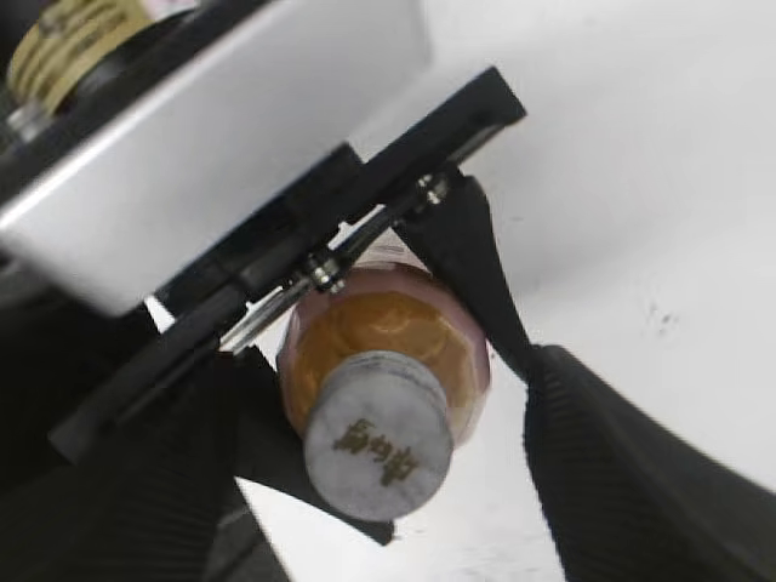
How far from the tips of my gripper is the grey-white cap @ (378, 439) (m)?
Something like 0.010 metres.
